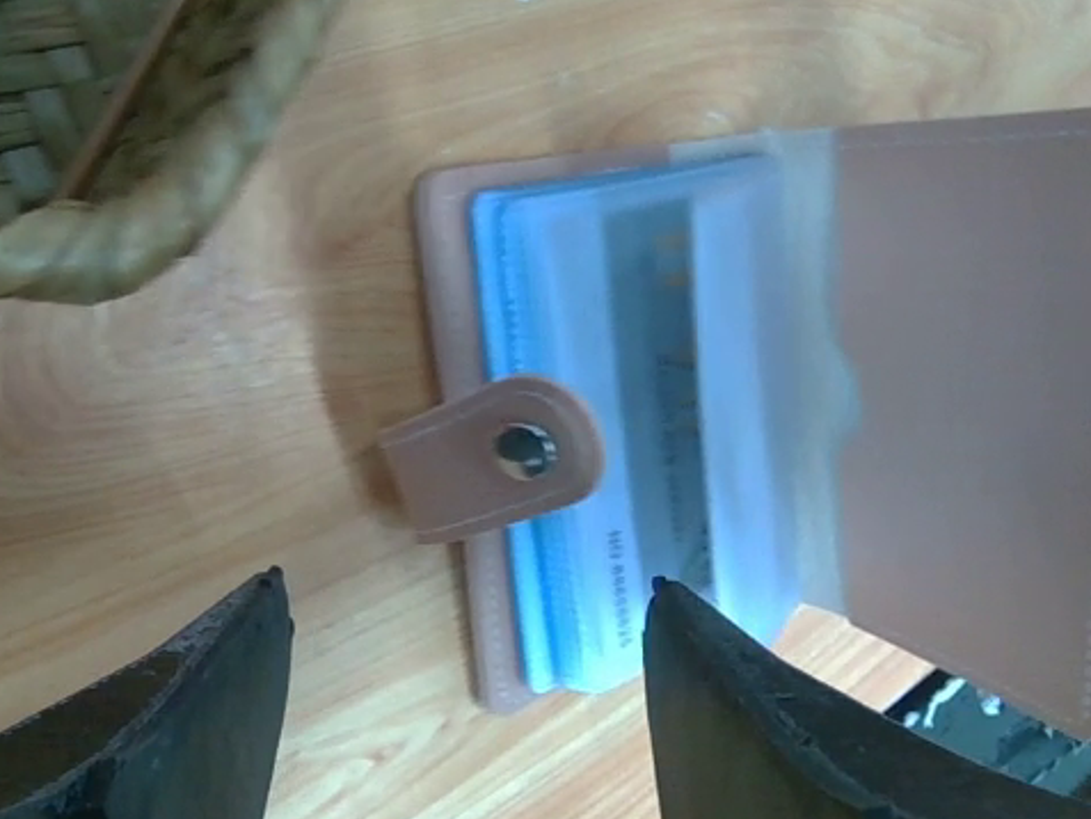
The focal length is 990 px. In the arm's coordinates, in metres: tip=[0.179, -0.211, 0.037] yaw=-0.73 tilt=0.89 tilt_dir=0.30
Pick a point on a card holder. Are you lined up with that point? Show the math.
Card holder: pixel (913, 280)
Spot straight below the gripper: (369, 554)
Error right in the image ~ 0.080 m
Error up in the image ~ 0.050 m
Image right, in the arm's axes = (cos(yaw), sin(yaw)) = (cos(-0.73), sin(-0.73)) = (0.745, -0.667)
Image up, in the arm's axes = (-sin(yaw), cos(yaw)) = (0.667, 0.745)
Move = error right * image right + error up * image up = 0.080 * (0.745, -0.667) + 0.050 * (0.667, 0.745) = (0.093, -0.016) m
Target = tip + move = (0.179, -0.211) + (0.093, -0.016) = (0.272, -0.227) m
Length of the move = sqrt(0.093**2 + (-0.016)**2) = 0.094 m
Lined up (within 0.02 m)? 0.094 >= 0.02, so no
